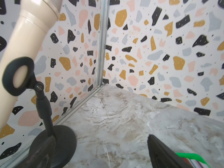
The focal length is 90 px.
For the fingertips, which is closer: the tray near [192, 156] or the cream microphone near [15, 56]?
=> the cream microphone
